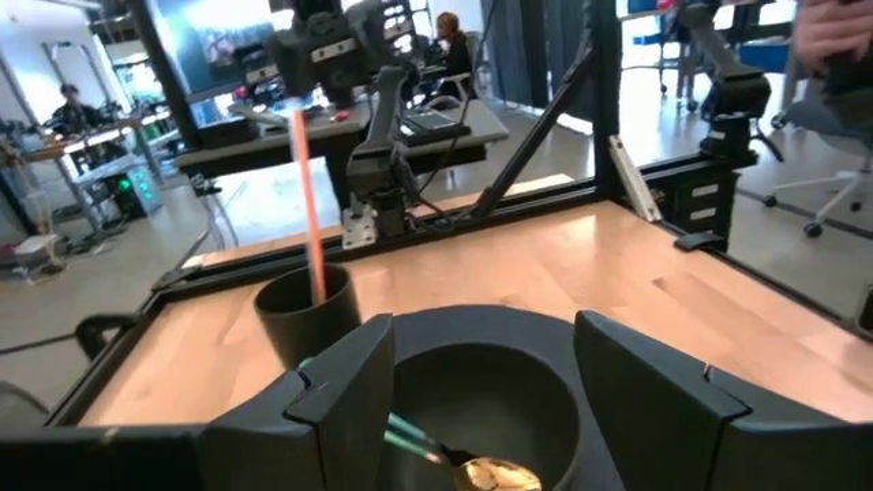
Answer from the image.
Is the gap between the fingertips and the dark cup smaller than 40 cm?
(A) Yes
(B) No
A
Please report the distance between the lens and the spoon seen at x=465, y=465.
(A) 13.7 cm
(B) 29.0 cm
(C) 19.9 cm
B
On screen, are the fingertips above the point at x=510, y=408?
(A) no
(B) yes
B
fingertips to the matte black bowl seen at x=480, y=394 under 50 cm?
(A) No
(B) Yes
B
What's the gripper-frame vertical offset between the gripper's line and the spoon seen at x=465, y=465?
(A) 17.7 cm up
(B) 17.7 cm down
B
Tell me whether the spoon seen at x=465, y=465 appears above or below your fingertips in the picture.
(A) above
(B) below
B
